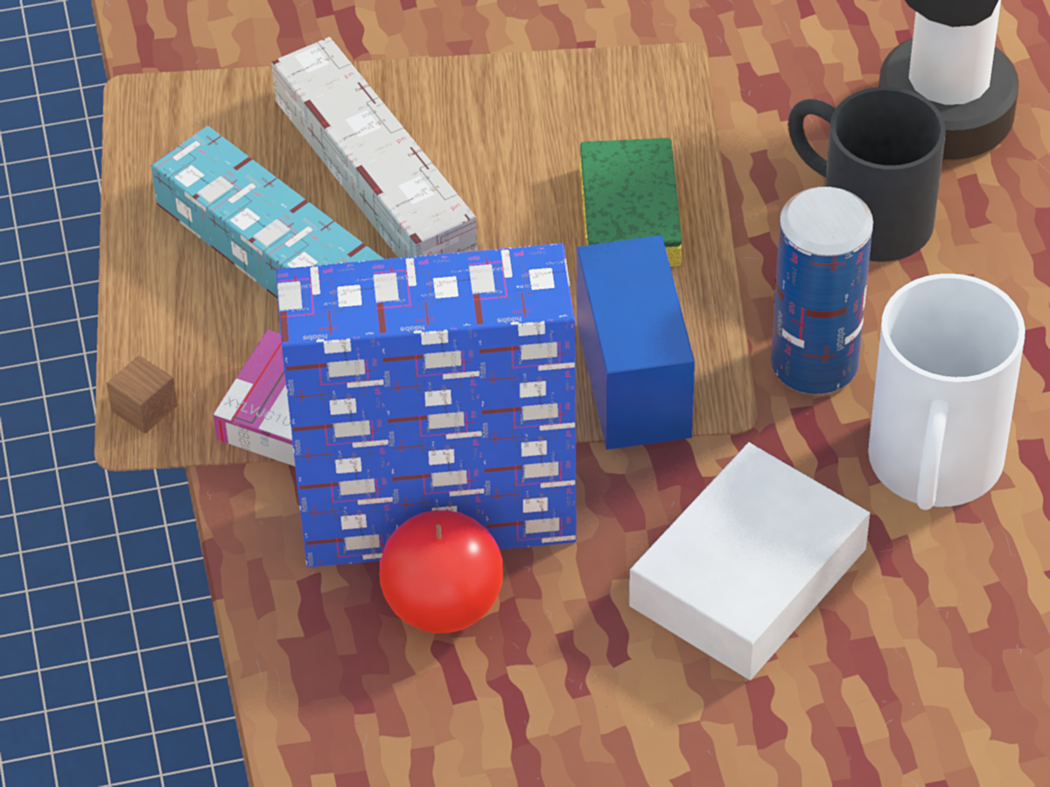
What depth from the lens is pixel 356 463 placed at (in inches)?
70.77

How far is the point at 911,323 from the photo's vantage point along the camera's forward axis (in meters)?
1.873

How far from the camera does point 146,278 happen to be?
2009 millimetres

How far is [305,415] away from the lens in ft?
5.776

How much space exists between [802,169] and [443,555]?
0.420 m

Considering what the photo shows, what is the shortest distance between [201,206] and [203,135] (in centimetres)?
5.8

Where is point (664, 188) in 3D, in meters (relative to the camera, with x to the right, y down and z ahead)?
(0.087, -0.128, 2.017)

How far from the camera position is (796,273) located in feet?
6.111

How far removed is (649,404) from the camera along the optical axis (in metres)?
1.890

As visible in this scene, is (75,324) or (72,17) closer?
(75,324)

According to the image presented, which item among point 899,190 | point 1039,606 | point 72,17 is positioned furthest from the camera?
point 72,17

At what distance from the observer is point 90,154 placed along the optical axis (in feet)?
10.415

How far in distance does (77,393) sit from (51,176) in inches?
11.01

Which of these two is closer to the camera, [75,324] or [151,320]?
[151,320]

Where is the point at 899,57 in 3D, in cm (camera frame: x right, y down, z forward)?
(24.1, -21.6, 207.6)

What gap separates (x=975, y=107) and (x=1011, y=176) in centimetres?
5.0

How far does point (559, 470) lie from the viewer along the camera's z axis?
1.822 metres
